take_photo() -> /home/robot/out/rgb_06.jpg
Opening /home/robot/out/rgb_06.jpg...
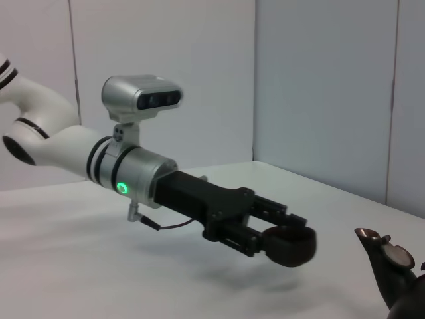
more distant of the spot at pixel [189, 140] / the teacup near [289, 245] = The spot at pixel [189, 140]
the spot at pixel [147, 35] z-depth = 807 millimeters
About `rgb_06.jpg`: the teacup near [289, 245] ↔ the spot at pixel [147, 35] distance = 601 millimeters
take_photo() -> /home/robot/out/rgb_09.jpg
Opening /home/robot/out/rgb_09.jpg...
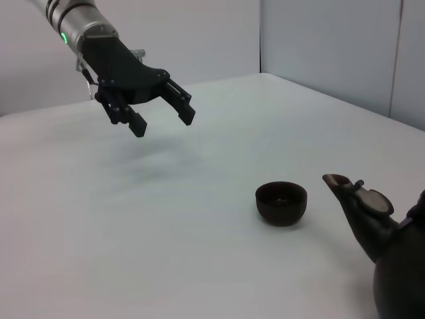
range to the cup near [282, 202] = 415 millimeters
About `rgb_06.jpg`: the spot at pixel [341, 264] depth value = 462 millimeters
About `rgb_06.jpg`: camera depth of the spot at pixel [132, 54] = 803 millimeters
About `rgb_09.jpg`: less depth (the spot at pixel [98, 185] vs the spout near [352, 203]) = The spout near [352, 203]
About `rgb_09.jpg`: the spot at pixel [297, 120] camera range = 674 millimeters
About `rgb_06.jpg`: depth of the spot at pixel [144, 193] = 412 millimeters
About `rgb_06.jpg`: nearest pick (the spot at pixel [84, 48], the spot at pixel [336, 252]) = The spot at pixel [336, 252]
